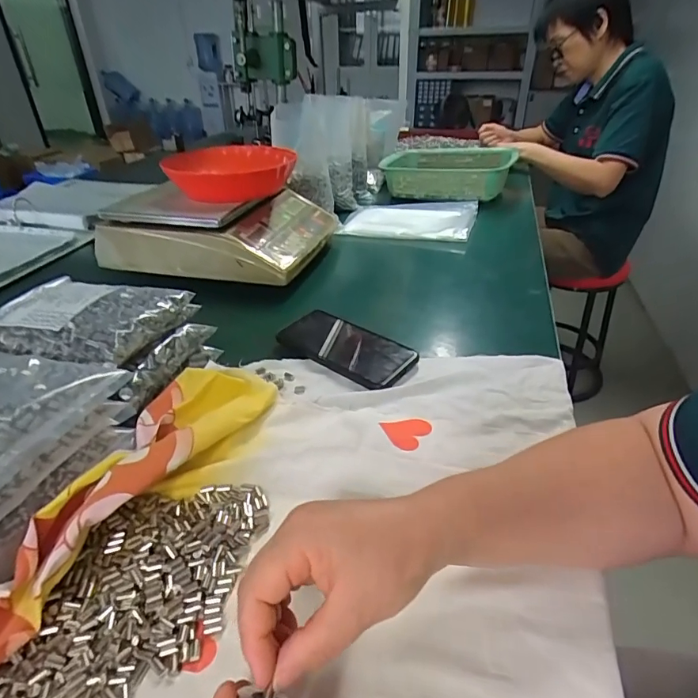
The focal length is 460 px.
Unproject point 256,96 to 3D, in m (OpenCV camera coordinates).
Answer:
(-0.283, -0.777, 1.408)

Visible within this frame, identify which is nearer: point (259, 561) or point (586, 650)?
point (259, 561)

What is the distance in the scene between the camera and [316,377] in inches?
19.78

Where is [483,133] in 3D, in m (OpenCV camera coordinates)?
(0.384, -0.613, 1.302)

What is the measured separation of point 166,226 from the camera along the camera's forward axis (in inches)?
25.73

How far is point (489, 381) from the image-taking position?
0.481m

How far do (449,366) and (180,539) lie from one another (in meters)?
0.313

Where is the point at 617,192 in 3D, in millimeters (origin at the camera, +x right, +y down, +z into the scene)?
(718, -417, 1223)

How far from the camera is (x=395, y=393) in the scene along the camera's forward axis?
46.5cm

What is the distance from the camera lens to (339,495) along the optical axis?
36.4 cm

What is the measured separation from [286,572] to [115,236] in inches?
24.69

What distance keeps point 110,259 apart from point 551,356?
0.649 metres

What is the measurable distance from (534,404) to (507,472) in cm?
17.4

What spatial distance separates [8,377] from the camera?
339 millimetres

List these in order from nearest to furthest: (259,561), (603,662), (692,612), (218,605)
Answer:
(259,561)
(603,662)
(218,605)
(692,612)

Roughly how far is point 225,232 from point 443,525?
52.4 centimetres

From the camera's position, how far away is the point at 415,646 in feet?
0.892

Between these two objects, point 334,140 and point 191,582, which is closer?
point 191,582

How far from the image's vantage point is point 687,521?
30.0cm

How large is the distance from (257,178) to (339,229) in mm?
247

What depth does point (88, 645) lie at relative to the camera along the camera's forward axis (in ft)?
0.901

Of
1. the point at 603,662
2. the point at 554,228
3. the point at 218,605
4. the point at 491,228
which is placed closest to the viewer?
the point at 603,662

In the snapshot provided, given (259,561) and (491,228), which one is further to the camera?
(491,228)
